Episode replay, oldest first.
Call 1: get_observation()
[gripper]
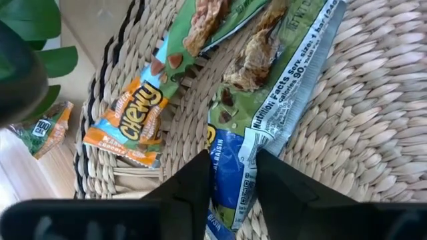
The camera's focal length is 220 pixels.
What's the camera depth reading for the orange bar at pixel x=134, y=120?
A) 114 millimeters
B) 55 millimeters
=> A
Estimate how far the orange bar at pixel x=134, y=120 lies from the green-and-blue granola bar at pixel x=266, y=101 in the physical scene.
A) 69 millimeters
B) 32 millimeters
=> A
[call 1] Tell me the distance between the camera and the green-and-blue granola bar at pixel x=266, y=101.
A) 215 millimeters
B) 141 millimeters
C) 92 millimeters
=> C
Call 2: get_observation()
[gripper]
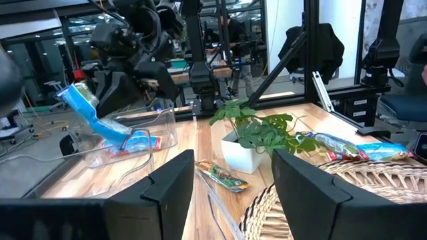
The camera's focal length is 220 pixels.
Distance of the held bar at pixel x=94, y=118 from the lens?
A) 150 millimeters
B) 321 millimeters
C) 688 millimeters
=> B
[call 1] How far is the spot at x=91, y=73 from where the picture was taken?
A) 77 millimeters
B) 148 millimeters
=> B
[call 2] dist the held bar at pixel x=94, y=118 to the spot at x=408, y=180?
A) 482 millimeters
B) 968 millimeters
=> A
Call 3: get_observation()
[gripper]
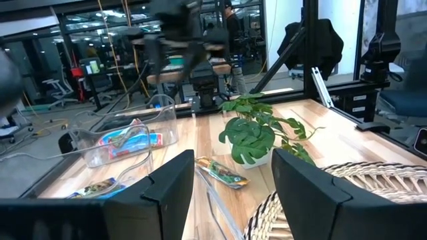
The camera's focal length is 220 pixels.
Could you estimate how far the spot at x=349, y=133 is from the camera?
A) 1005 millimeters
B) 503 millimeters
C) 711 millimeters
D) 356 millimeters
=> B
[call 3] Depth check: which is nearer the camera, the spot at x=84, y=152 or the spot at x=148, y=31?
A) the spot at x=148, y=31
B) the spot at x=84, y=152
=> A
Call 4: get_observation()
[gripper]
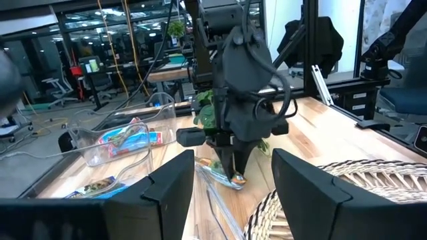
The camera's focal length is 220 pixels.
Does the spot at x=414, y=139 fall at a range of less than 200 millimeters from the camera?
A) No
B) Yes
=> A
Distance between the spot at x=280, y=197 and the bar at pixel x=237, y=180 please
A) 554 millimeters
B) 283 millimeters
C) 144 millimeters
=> B
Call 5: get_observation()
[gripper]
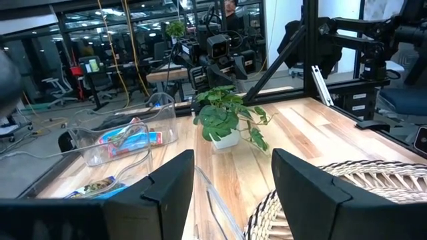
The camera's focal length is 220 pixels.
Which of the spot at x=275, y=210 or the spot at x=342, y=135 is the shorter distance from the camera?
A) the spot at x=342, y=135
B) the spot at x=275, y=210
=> B
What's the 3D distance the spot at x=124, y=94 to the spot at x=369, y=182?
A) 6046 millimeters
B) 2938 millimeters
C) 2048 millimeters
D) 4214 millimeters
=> D
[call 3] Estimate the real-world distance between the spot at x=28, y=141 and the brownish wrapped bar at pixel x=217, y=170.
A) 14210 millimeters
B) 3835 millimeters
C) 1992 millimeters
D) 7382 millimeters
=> B
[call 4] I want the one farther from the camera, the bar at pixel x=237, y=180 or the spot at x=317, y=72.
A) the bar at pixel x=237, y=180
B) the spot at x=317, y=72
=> B
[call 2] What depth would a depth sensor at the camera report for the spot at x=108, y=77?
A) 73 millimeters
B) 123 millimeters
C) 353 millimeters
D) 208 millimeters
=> C
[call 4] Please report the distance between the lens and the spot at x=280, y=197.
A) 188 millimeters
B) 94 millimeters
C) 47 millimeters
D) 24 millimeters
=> B
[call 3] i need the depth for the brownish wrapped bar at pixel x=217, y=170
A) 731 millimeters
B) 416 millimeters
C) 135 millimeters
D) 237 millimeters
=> B
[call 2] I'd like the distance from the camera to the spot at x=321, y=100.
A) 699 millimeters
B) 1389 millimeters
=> A
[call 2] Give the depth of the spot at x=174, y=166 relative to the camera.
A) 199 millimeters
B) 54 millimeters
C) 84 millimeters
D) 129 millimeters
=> C
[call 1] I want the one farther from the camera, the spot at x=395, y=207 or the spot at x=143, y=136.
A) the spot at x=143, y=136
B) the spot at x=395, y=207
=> A
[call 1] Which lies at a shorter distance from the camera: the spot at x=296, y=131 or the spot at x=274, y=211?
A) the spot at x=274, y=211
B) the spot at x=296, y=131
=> A
